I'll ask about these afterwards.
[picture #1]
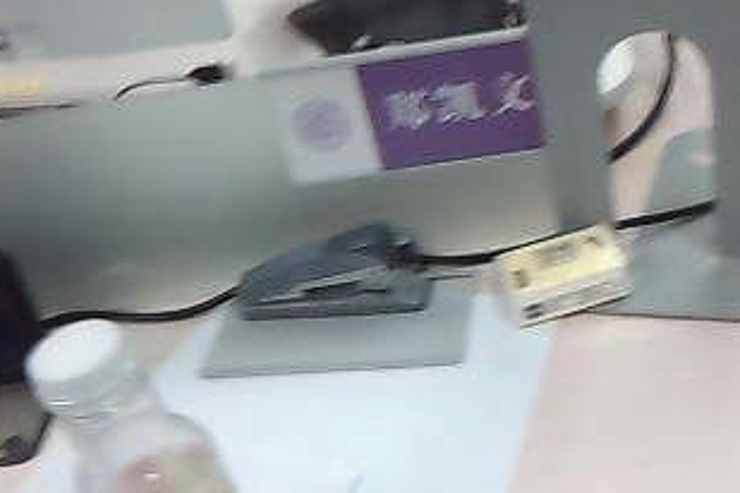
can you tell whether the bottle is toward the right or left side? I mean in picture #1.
Left
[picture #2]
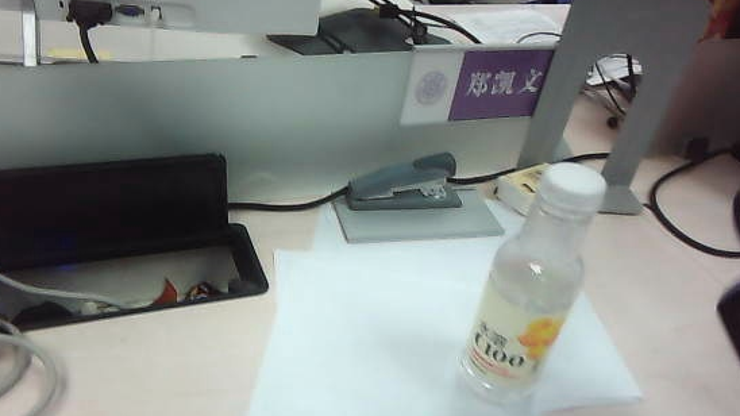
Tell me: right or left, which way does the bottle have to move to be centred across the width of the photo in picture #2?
Left
